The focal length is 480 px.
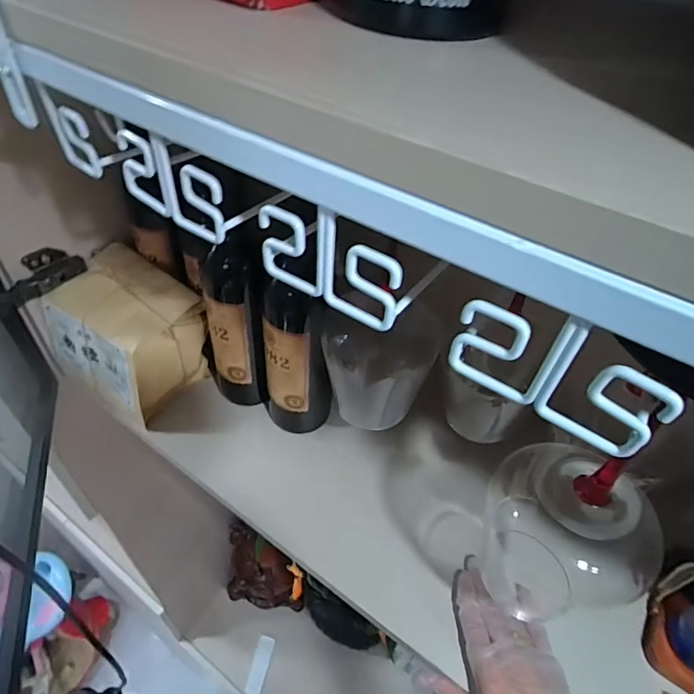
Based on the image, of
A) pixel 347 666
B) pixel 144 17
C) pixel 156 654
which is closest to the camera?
pixel 144 17

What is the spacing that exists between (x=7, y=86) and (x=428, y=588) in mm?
490

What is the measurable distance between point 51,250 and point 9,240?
4.2cm

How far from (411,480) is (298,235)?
0.38 metres

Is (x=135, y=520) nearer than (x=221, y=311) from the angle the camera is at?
No

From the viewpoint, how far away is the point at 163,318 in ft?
1.63

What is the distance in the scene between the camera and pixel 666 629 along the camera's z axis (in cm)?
41.7

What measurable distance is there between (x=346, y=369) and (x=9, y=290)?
0.37 meters

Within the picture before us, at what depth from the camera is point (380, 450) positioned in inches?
21.04

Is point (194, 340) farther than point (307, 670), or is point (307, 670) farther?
point (307, 670)

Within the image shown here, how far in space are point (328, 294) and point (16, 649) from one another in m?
0.42

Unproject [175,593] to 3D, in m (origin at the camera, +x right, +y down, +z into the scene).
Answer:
(-0.476, 0.685, 1.328)

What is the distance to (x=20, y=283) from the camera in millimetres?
498

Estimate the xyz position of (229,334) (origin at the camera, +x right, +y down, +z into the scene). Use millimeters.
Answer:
(-121, -13, 493)

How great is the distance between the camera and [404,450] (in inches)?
21.51

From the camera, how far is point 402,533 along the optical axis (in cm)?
48.2

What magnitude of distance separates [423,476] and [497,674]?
194 millimetres

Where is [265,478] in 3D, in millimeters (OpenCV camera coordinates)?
(-87, 141, 513)

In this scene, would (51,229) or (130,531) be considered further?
(130,531)

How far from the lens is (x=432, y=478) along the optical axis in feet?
1.73

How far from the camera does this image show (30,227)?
0.49 m

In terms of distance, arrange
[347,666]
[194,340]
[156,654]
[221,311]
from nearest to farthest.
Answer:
[221,311] < [194,340] < [347,666] < [156,654]

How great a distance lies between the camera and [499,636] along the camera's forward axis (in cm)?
40.1
